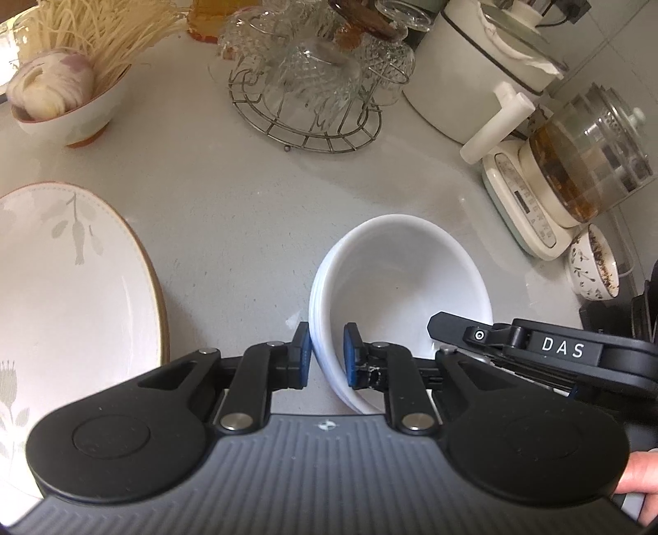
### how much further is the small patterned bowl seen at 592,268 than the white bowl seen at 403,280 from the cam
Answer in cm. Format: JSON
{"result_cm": 11.3}

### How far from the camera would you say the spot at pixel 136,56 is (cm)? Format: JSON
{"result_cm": 16.7}

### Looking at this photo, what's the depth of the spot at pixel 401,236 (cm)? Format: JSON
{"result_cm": 17.7}

